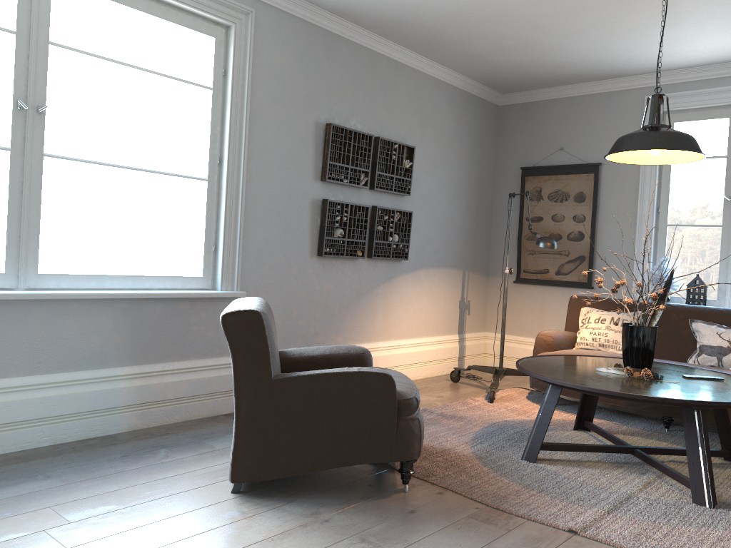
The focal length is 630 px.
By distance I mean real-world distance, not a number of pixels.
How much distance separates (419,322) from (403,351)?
34 cm

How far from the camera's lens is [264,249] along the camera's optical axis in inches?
166

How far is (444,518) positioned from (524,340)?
3795 mm

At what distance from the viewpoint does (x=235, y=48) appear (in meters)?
3.94

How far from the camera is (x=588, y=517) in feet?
8.52

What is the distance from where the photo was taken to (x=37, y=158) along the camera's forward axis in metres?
3.14

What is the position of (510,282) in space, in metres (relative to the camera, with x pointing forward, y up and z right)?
(6.28, -0.12, 1.43)

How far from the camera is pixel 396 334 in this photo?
5.34 metres

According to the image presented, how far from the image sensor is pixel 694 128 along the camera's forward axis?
17.2ft

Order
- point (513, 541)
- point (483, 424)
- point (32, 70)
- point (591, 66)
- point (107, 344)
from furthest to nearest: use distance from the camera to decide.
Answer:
point (591, 66), point (483, 424), point (107, 344), point (32, 70), point (513, 541)

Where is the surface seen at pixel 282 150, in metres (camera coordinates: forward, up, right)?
(4.28, 0.81, -0.56)

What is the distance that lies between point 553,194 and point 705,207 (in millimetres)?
1290

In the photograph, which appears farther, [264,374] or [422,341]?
[422,341]

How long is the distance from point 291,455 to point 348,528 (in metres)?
0.41

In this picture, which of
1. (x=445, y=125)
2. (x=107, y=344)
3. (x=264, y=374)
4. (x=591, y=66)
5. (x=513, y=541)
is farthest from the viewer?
(x=445, y=125)

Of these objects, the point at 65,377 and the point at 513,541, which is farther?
the point at 65,377

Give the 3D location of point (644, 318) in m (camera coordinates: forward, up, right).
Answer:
(3.40, -0.26, 1.50)

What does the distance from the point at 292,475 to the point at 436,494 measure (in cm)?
65

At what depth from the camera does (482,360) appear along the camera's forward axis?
20.8 feet

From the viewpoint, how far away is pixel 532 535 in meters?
2.45

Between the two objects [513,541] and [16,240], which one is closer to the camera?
[513,541]

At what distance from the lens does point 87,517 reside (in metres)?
2.38

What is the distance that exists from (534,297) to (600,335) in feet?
4.35
